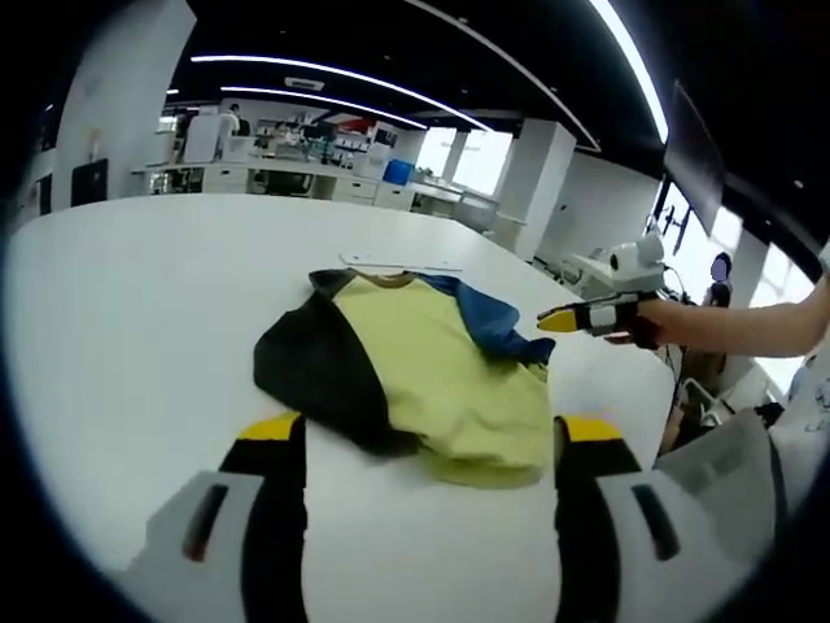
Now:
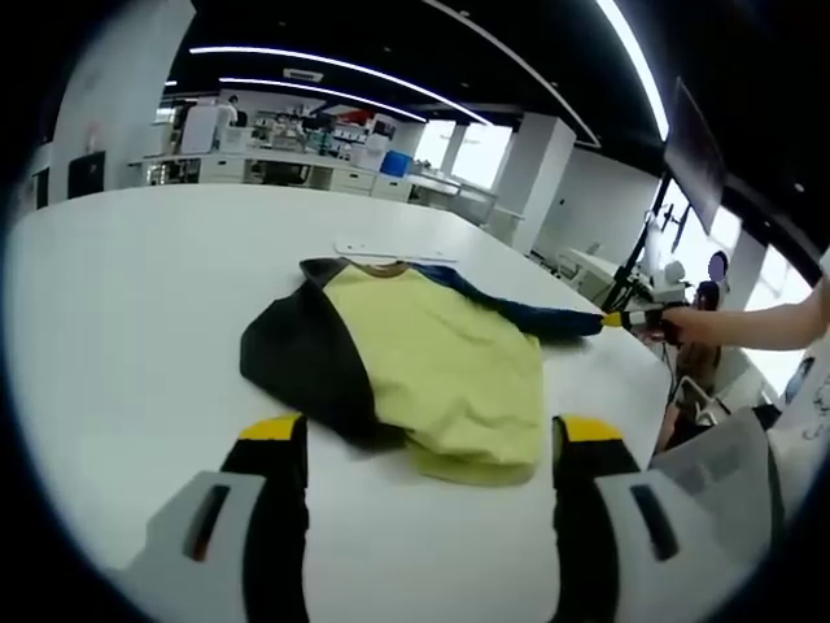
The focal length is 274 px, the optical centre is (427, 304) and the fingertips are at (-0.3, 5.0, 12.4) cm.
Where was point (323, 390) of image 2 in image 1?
[338, 399]
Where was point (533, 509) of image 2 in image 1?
[536, 510]
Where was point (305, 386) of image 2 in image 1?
[319, 395]
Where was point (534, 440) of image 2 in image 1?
[541, 444]
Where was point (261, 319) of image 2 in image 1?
[273, 331]
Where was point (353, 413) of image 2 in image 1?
[367, 421]
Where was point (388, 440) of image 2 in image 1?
[401, 447]
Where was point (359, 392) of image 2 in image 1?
[373, 401]
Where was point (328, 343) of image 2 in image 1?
[341, 353]
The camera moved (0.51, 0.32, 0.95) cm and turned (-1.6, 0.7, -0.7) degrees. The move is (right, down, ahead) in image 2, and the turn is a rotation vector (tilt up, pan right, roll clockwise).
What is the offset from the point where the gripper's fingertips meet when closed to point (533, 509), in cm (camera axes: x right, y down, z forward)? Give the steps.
Same point in image 1: (536, 510)
Lens distortion: too large to triangulate
Estimated depth ≈ 17.1 cm
Right of the camera ≈ 9.0 cm
Down from the camera ≈ 17.4 cm
Offset = (right, down, depth) − fingertips = (9.0, 17.4, 17.1) − (-0.3, 5.0, 12.4) = (9.3, 12.4, 4.7) cm
Would the fingertips close on that exact spot? no
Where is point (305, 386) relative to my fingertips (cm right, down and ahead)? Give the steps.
Same point in image 1: (319, 395)
Lens distortion: too large to triangulate
Estimated depth ≈ 19.7 cm
Right of the camera ≈ -9.8 cm
Down from the camera ≈ 6.5 cm
Offset = (right, down, depth) − fingertips = (-9.8, 6.5, 19.7) − (-0.3, 5.0, 12.4) = (-9.5, 1.5, 7.3) cm
Would the fingertips close on that exact spot? no
